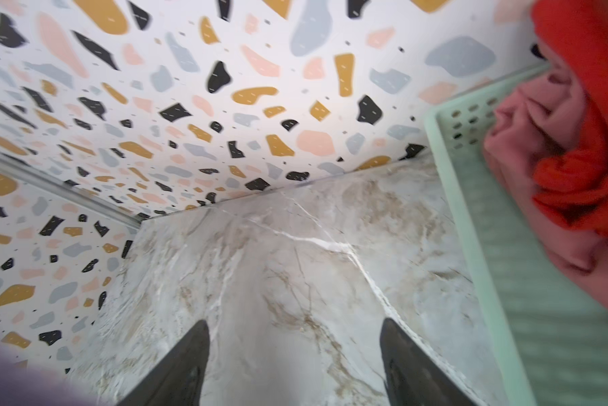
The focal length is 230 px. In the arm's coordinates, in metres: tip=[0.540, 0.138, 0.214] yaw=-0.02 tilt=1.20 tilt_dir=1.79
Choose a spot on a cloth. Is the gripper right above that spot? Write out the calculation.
Cloth: at (561, 199)
Where the gripper would land: (395, 365)
Offset right in the image ≈ 0.142 m
Offset up in the image ≈ 0.070 m
Image right, in the arm's axes = (cos(yaw), sin(yaw)) = (cos(-0.02), sin(-0.02)) = (1.000, -0.020)
Image up, in the arm's axes = (-sin(yaw), cos(yaw)) = (0.020, 1.000)
Move = offset right × image right + offset up × image up = 0.142 × (1.000, -0.020) + 0.070 × (0.020, 1.000) = (0.143, 0.067) m
Target = tip + move = (0.540, 0.138) + (0.143, 0.067) = (0.683, 0.205) m
Distance to move = √(0.143² + 0.067²) = 0.158 m
Lined up (within 0.02 m)? 0.158 ≥ 0.02, so no
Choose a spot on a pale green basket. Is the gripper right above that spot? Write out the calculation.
Pale green basket: at (557, 337)
Where the gripper would land: (395, 365)
Offset right in the image ≈ 0.124 m
Offset up in the image ≈ 0.010 m
Image right, in the arm's axes = (cos(yaw), sin(yaw)) = (cos(-0.02), sin(-0.02)) = (1.000, -0.020)
Image up, in the arm's axes = (-sin(yaw), cos(yaw)) = (0.020, 1.000)
Move = offset right × image right + offset up × image up = 0.124 × (1.000, -0.020) + 0.010 × (0.020, 1.000) = (0.124, 0.008) m
Target = tip + move = (0.540, 0.138) + (0.124, 0.008) = (0.664, 0.146) m
Distance to move = √(0.124² + 0.008²) = 0.124 m
Lined up (within 0.02 m)? 0.124 ≥ 0.02, so no
